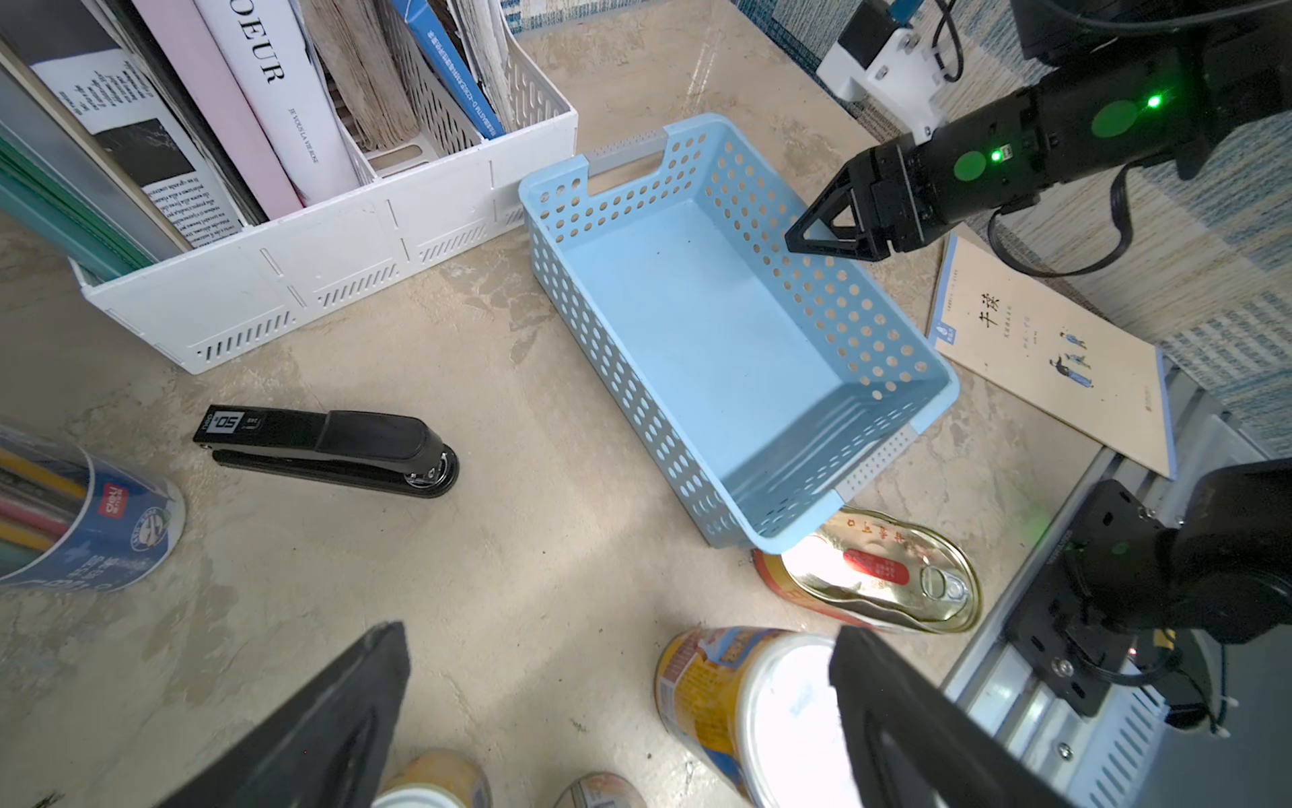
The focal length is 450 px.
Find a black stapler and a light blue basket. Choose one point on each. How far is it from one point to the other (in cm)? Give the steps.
Black stapler: pixel (365, 450), depth ≈ 26.3 cm
Light blue basket: pixel (774, 377), depth ≈ 40.1 cm
Offset in the image plane ≈ 28.6 cm
Depth offset = 40.1 - 26.3 = 13.8 cm
Straight-line distance = sqrt(offset in the image plane^2 + depth offset^2) = sqrt(28.6^2 + 13.8^2) = 31.8 cm
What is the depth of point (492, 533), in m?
0.310
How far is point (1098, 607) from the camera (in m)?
0.348
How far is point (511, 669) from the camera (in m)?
0.281
